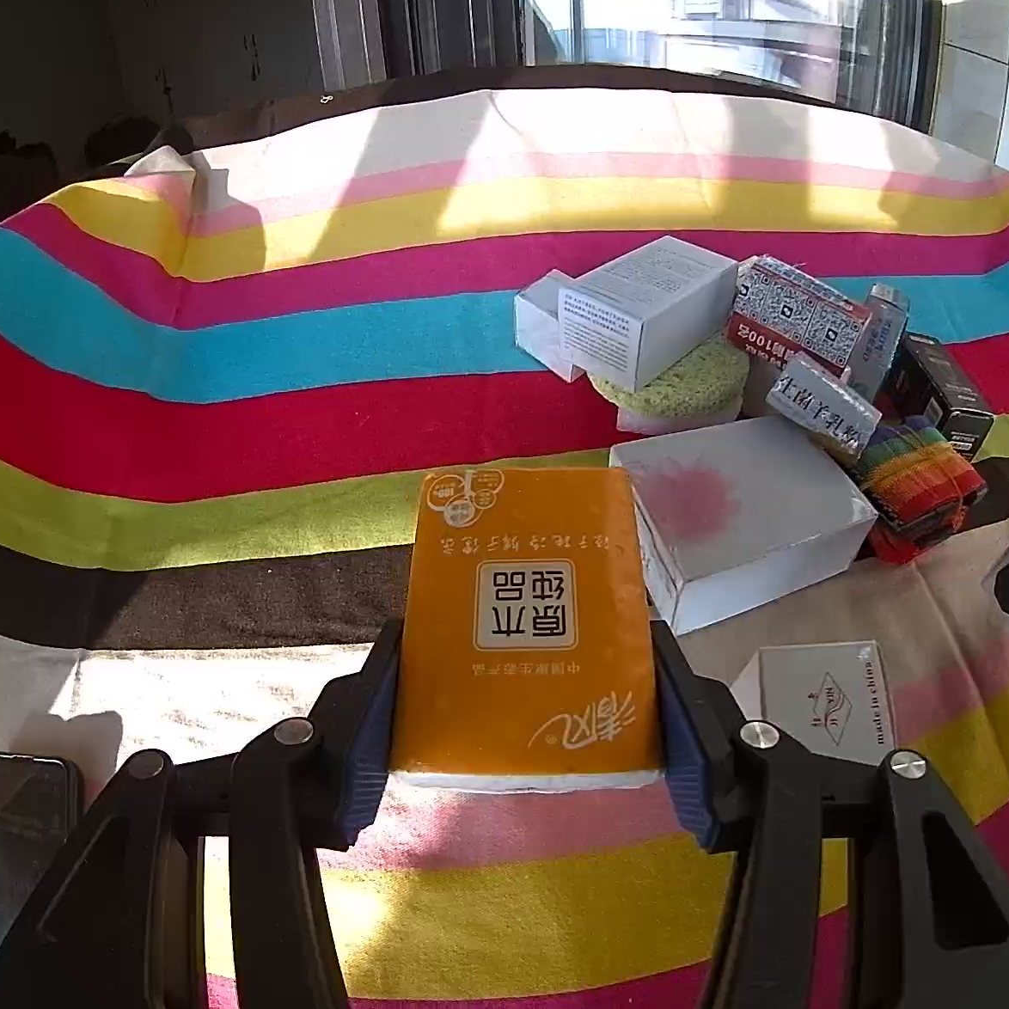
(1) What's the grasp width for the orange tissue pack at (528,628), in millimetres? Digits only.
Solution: 50
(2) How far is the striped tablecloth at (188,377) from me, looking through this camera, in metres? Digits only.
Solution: 0.271
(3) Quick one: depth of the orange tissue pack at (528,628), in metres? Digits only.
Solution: 0.103
